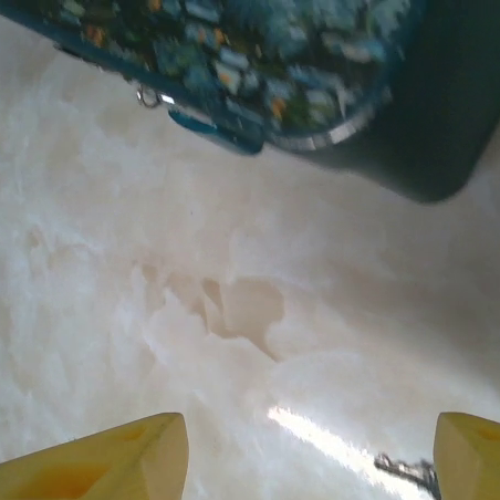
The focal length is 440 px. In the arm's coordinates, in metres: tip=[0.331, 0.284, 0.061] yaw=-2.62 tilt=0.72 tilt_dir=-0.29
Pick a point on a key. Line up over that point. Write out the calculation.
Key: at (408, 470)
Spot straight below the gripper: (392, 388)
Gap right in the image ≈ 0.004 m
Gap up in the image ≈ -0.024 m
Image right, in the arm's axes = (cos(yaw), sin(yaw)) = (cos(-2.62), sin(-2.62)) = (-0.867, -0.498)
Image up, in the arm's axes = (-sin(yaw), cos(yaw)) = (0.498, -0.867)
Move = gap right * image right + gap up * image up = 0.004 * (-0.867, -0.498) + (-0.024) * (0.498, -0.867) = (-0.015, 0.019) m
Target = tip + move = (0.331, 0.284) + (-0.015, 0.019) = (0.316, 0.303) m
Length of the move = sqrt((-0.015)^2 + 0.019^2) = 0.024 m
Lined up already (within 0.02 m)? 0.024 >= 0.02, so no
